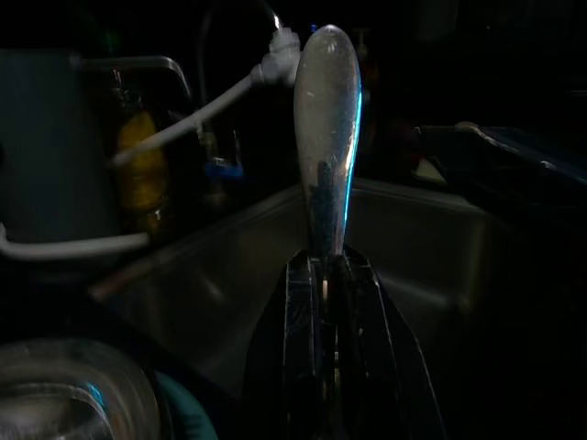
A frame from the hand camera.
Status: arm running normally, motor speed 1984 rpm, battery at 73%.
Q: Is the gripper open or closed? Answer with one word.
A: Closed
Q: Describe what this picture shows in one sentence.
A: In a dark kitchen, a black gripper holds a shiny metal utensil handle in front of a metal sink, with a yellow bottle and a white hose in the background.
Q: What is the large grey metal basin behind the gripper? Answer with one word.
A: Sink
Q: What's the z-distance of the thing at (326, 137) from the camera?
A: approx. 10.2 centimeters
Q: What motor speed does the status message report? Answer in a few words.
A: 1984 rpm
